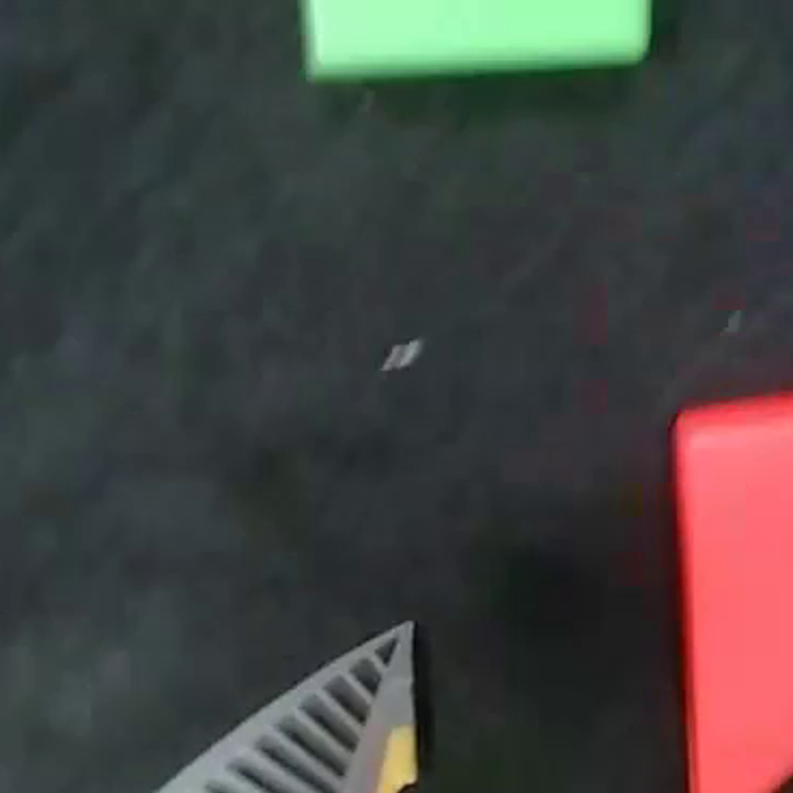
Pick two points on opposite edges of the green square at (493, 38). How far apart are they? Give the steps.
Physical size ≈ 3.6 cm
Opposite edges: (307, 38), (647, 38)
Apparent size = 647 - 307 = 340 px
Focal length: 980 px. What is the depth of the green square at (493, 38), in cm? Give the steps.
Distance = focal length · physical size / apparent size = 980 · 3.6 / 340 = 10.4 cm
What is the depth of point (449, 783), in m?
0.16
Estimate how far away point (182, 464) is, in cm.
13.5
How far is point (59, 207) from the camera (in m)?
0.12
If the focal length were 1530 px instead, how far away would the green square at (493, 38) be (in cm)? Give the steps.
Distance = focal length · physical size / apparent size = 1530 · 3.6 / 340 = 16.2 cm
